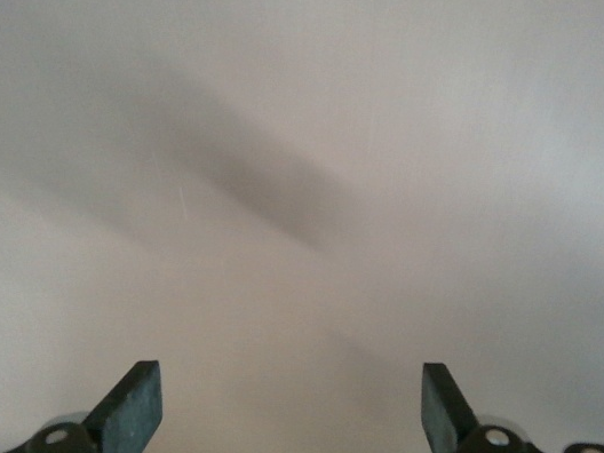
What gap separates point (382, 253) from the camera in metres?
0.251

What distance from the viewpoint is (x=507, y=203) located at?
0.235 m

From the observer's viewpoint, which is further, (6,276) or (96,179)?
(6,276)

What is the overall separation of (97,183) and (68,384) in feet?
0.485

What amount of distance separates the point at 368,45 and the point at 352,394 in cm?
21.1

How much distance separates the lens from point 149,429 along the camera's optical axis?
0.147 metres

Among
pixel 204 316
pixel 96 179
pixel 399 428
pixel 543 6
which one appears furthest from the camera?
pixel 399 428

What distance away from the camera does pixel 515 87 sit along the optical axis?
214 mm

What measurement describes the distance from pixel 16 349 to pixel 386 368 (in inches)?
9.45

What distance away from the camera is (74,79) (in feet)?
0.753

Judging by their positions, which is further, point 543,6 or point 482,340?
point 482,340

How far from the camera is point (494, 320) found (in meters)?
0.261

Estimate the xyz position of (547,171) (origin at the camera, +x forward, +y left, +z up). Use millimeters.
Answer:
(227, -129, 29)

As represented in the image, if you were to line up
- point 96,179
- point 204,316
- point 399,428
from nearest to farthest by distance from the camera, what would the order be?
point 96,179, point 204,316, point 399,428

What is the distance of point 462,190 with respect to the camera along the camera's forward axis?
9.23 inches

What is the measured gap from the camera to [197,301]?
0.272 meters

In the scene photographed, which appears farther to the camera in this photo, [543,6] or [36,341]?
[36,341]

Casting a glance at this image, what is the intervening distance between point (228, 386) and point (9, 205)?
6.71 inches

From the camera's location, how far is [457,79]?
0.215 m

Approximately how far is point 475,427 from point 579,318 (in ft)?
0.615

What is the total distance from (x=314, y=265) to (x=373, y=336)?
0.196 ft

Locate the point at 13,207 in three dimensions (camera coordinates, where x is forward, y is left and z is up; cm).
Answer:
(25.9, 16.5, 1.1)

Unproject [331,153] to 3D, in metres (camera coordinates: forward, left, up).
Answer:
(0.233, -0.016, 0.038)
